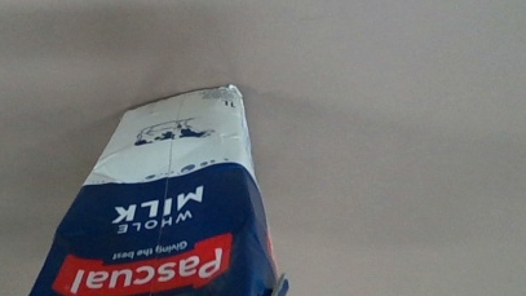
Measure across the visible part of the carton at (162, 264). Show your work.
Physical size: about 7.4 cm
Opposite edges: (43, 264), (274, 264)
Size in pixels = 274 - 43 = 231 px
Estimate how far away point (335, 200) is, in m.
0.33
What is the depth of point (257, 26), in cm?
29.3
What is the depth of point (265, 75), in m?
0.30
